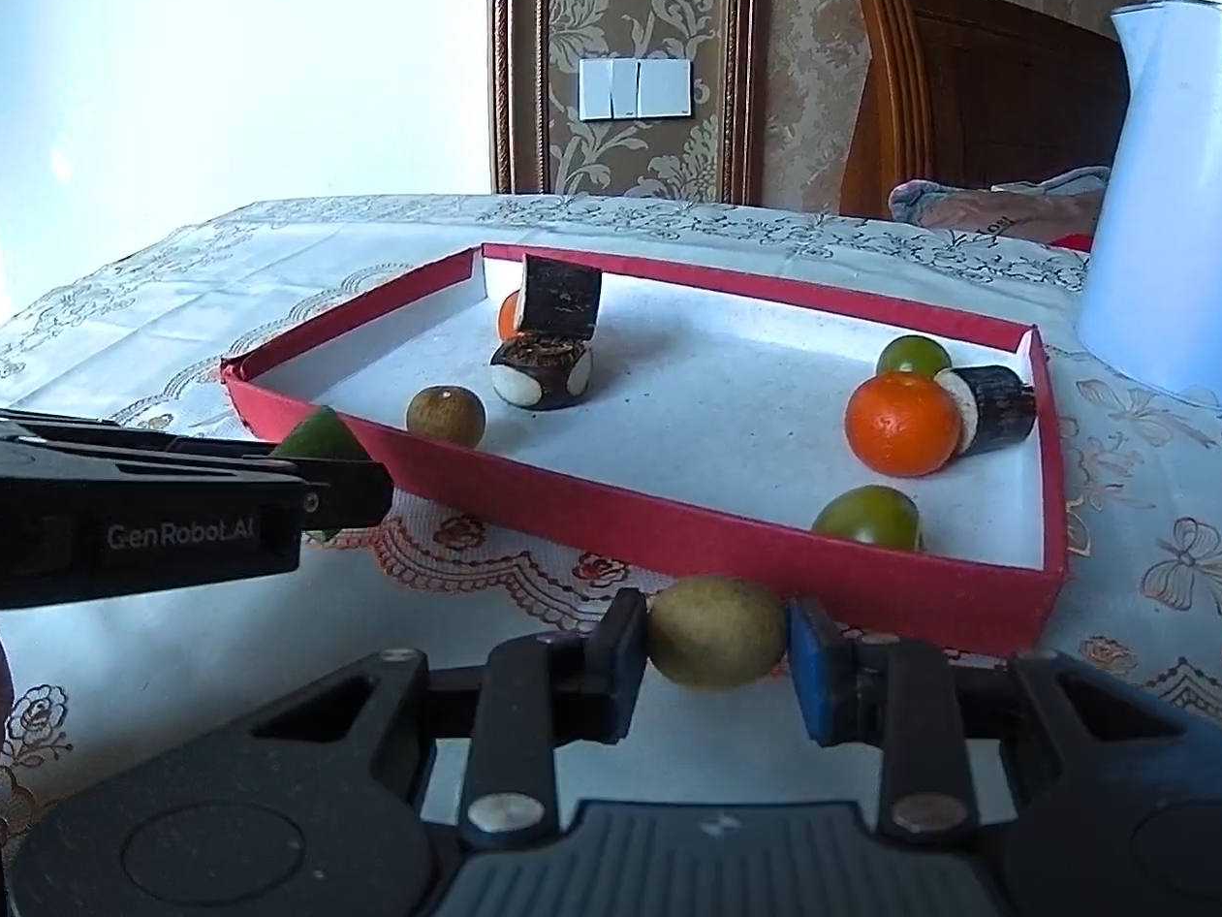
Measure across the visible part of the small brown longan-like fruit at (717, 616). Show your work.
Actual size ≈ 2.2 cm
Endpoints: (717, 576), (717, 691)
Apparent size = 691 − 576 = 115 px
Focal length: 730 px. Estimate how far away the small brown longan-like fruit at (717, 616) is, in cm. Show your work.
Depth = focal length × actual size / apparent size = 730 × 2.2 / 115 = 14.0 cm
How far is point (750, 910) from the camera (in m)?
0.045
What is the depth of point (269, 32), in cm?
73.1
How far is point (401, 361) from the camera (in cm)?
34.1
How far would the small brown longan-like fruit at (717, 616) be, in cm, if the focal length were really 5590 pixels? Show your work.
Depth = focal length × actual size / apparent size = 5590 × 2.2 / 115 = 106.9 cm
